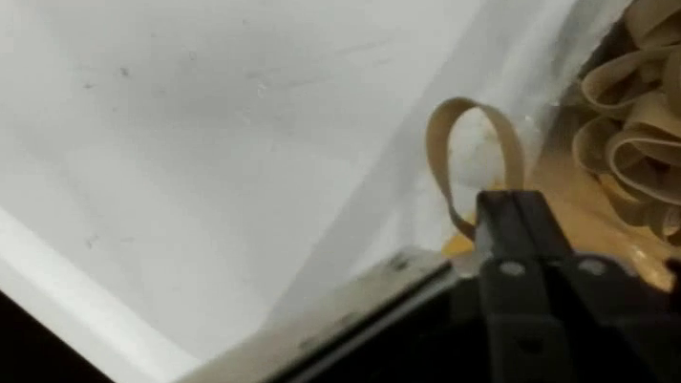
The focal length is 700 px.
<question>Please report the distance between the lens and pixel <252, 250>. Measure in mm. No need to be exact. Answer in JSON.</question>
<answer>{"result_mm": 330}</answer>
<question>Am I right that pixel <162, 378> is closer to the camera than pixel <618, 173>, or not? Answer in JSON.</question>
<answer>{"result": false}</answer>
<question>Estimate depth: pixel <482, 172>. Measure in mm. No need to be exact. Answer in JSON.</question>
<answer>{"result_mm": 274}</answer>
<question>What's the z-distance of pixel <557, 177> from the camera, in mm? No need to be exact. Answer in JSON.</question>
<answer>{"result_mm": 273}</answer>
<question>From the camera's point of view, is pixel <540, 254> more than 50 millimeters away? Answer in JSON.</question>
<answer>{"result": true}</answer>
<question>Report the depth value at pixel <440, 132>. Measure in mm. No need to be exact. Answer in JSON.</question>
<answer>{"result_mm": 270}</answer>
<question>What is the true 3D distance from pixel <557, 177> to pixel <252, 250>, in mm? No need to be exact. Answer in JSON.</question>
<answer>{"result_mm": 143}</answer>
